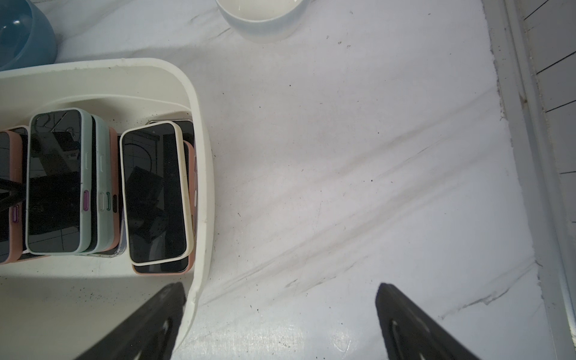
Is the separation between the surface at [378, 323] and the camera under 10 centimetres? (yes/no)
No

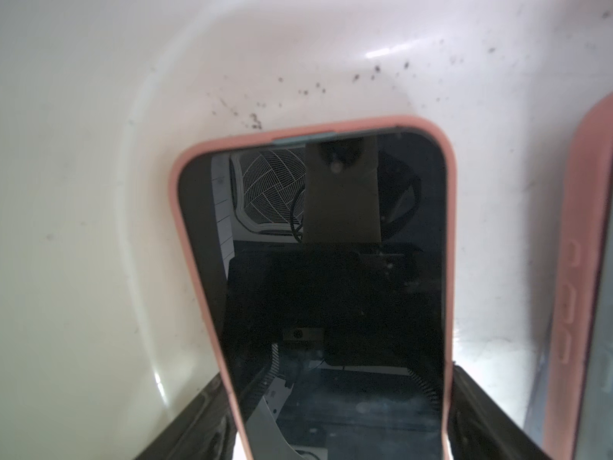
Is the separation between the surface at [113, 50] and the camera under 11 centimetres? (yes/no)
Yes

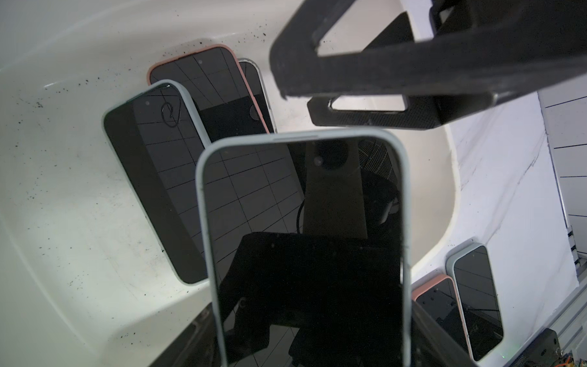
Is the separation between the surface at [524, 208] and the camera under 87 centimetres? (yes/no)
Yes

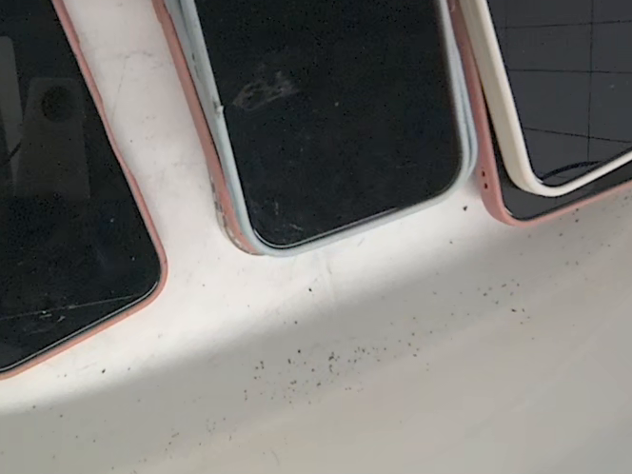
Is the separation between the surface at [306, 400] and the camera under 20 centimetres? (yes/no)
No

